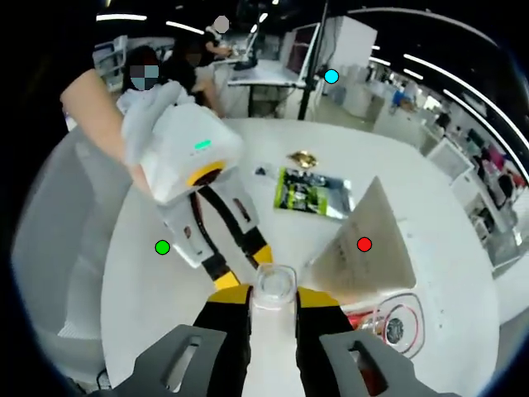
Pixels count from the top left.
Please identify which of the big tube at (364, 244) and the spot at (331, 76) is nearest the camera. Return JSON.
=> {"estimate": "big tube at (364, 244)"}
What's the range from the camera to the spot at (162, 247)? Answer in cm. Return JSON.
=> {"estimate_cm": 21.9}
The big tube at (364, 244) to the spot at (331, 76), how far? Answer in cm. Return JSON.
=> {"estimate_cm": 431.0}
